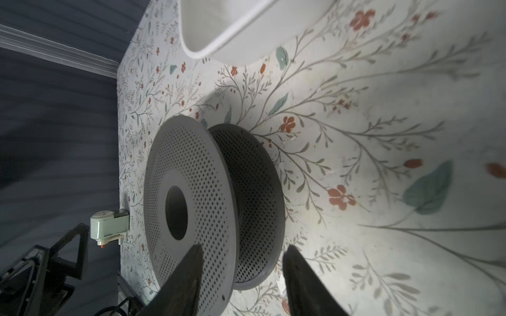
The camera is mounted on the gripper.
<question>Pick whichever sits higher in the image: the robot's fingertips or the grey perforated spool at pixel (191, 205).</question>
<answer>the grey perforated spool at pixel (191, 205)</answer>
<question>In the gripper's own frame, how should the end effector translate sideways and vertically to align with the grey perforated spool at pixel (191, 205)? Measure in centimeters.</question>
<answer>4.9 centimeters left, then 3.1 centimeters down</answer>
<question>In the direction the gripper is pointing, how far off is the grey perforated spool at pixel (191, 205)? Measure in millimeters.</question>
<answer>about 72 millimeters</answer>
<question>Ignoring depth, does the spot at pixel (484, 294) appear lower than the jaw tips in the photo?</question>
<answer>yes</answer>
